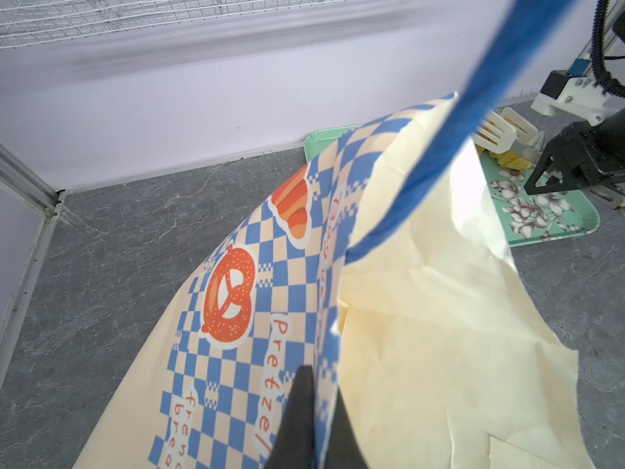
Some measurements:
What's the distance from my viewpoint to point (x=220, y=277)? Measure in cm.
15.4 centimeters
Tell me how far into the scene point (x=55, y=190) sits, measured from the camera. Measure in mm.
520 millimeters
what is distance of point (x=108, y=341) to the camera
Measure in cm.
36.3 centimeters
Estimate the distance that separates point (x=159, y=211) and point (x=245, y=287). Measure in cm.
41.9 centimeters
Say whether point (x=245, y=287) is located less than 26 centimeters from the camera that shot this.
Yes
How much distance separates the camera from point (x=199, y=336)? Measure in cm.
15.2 centimeters
